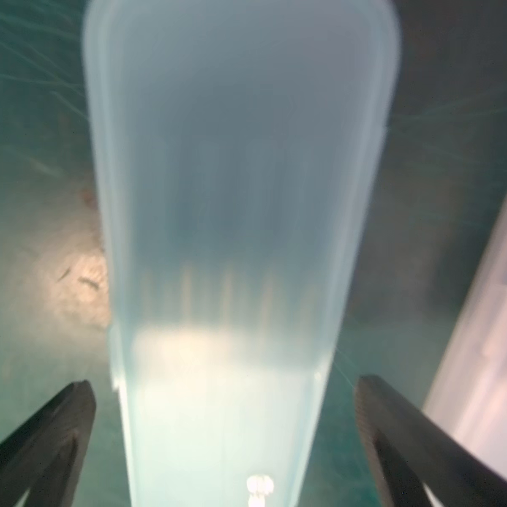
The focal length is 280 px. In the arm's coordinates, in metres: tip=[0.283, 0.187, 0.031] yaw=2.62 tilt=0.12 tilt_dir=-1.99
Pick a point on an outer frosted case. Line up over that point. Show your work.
Outer frosted case: pixel (240, 94)
Going straight down, the gripper lands at: (221, 355)
Error right in the image ≈ 0.005 m
Error up in the image ≈ 0.089 m
Image right, in the arm's axes = (cos(yaw), sin(yaw)) = (cos(2.62), sin(2.62)) = (-0.867, 0.498)
Image up, in the arm's axes = (-sin(yaw), cos(yaw)) = (-0.498, -0.867)
Move = error right × image right + error up × image up = 0.005 × (-0.867, 0.498) + 0.089 × (-0.498, -0.867) = (-0.049, -0.075) m
Goal = tip + move = (0.283, 0.187) + (-0.049, -0.075) = (0.234, 0.112) m
Length of the move = √((-0.049)² + (-0.075)²) = 0.090 m
Already lined up (within 0.02 m)? 0.090 ≥ 0.02, so no
